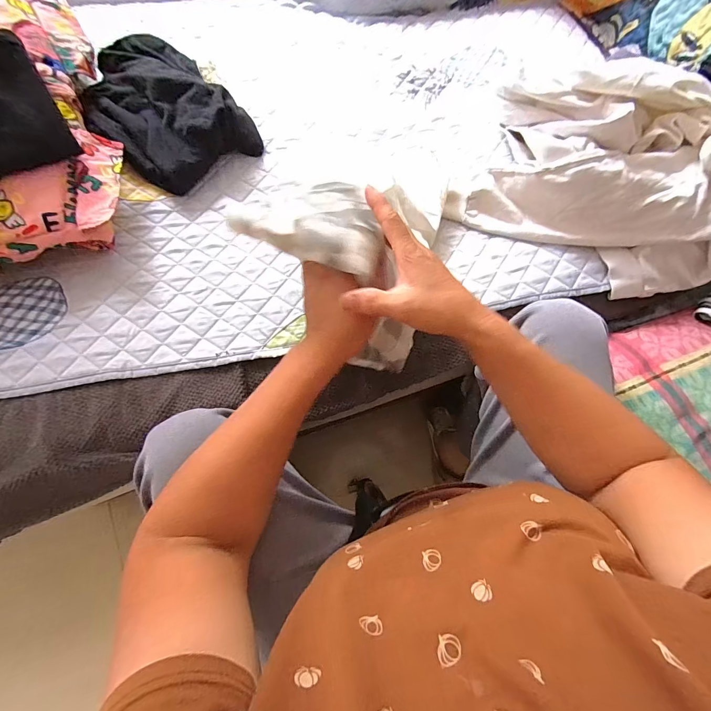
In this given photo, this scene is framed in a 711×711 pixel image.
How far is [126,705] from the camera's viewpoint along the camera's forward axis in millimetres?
180

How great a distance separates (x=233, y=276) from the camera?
531 millimetres

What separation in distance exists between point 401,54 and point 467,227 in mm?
429

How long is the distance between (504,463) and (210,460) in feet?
1.200

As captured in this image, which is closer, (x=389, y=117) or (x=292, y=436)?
(x=292, y=436)

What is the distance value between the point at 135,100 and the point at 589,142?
2.398 ft

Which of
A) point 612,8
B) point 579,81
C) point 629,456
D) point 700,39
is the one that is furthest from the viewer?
point 612,8

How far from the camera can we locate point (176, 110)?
559mm

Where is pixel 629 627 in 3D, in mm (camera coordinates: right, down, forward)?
(137, 136, 172)

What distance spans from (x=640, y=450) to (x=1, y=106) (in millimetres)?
815

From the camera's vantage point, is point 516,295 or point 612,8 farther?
point 612,8

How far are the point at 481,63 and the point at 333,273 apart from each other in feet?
2.245

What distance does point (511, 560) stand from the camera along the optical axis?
0.247 meters

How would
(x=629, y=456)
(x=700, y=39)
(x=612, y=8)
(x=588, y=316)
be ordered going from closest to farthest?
(x=629, y=456), (x=588, y=316), (x=700, y=39), (x=612, y=8)

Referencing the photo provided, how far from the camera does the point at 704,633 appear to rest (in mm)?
160

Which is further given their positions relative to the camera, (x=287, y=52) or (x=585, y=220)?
(x=287, y=52)

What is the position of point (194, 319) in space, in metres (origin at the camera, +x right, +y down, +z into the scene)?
(-0.233, -0.052, 0.497)

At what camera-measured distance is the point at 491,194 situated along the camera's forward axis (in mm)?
555

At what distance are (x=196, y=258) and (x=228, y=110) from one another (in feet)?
0.809

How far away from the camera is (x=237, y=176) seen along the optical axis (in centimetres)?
59.0

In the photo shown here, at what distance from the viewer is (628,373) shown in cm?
51.9

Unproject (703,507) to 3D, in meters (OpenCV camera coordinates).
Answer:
(0.241, 0.105, 0.239)

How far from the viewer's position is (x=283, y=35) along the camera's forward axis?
69.5cm
